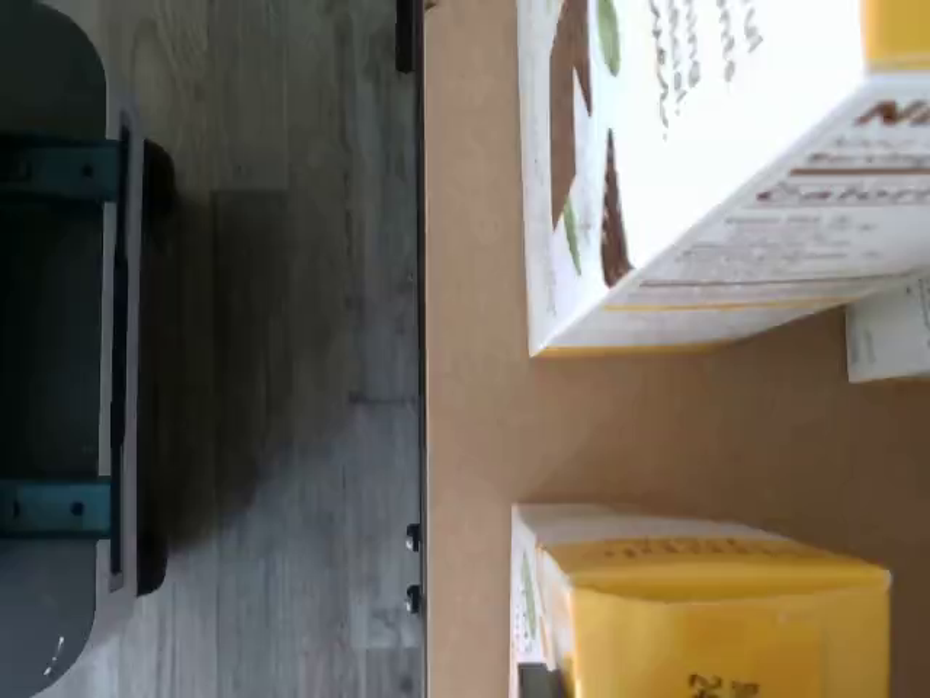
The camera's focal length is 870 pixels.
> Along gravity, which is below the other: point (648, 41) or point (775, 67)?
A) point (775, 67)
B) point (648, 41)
B
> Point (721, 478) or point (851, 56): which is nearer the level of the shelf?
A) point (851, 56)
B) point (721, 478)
B
